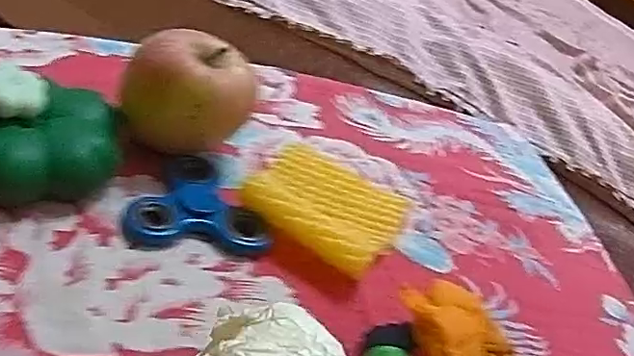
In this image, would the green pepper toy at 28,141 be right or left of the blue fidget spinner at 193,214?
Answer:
left
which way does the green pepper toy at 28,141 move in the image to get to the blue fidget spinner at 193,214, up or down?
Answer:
down
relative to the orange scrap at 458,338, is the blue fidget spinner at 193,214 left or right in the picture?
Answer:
left
